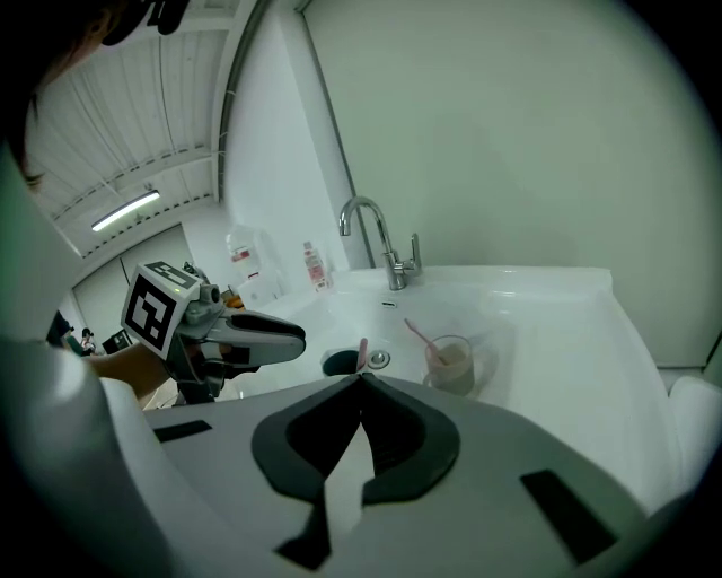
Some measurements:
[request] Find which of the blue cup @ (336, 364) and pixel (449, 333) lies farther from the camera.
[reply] pixel (449, 333)
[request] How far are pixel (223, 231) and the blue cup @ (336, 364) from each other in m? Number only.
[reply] 4.294
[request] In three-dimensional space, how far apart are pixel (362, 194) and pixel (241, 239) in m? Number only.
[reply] 1.261
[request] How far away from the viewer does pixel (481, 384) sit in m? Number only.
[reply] 0.245
